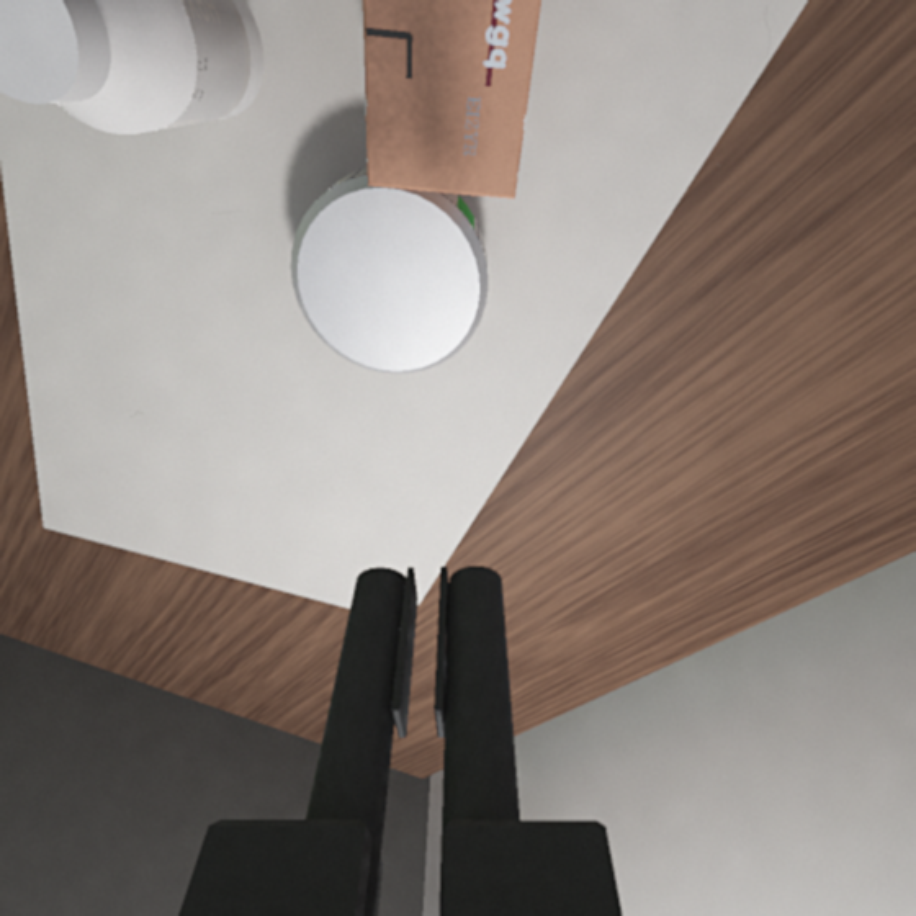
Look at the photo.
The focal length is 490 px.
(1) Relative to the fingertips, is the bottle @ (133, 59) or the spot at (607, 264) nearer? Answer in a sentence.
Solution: It would be the bottle @ (133, 59).
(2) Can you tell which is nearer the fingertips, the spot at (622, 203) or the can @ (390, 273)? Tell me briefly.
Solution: closer: the can @ (390, 273)
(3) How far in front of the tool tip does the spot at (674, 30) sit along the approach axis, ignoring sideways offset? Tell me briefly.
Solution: Approximately 173 millimetres.
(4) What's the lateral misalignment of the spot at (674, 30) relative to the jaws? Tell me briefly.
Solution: Just about 86 millimetres right.
